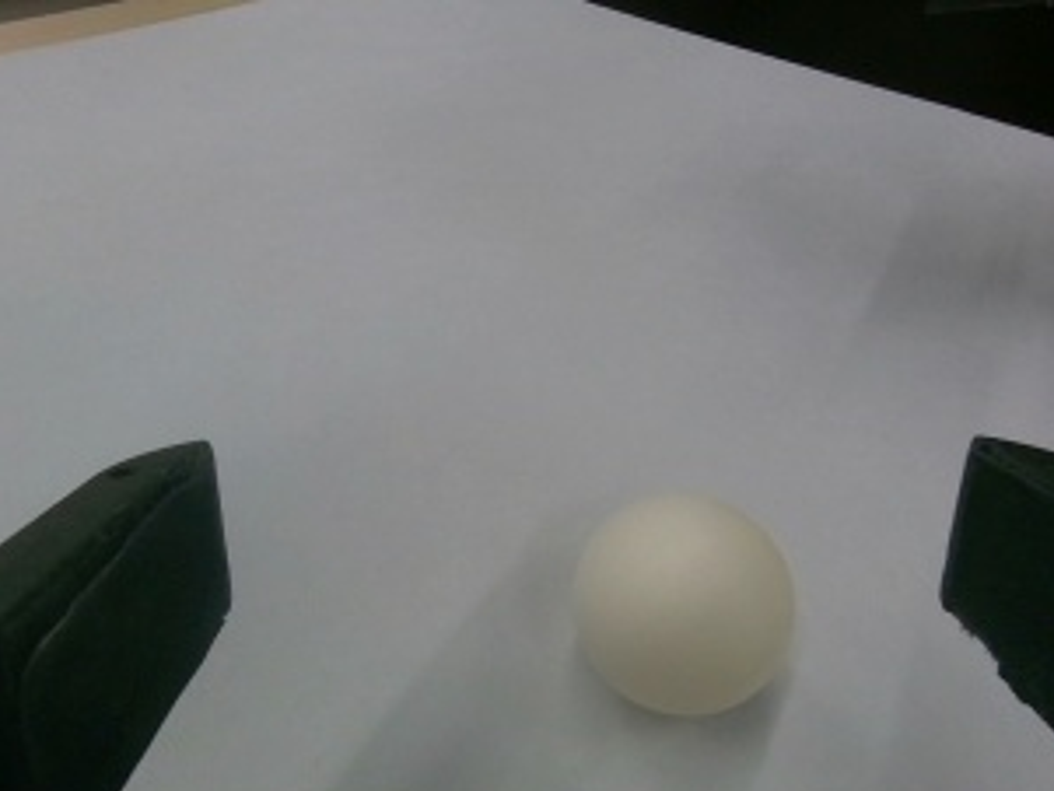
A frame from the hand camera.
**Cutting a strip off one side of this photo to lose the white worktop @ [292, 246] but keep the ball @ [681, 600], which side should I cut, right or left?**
left

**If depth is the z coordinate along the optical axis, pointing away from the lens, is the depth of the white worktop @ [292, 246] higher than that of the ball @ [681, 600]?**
yes

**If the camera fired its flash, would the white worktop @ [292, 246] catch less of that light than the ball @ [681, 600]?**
yes

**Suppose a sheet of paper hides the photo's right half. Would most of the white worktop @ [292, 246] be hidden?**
no

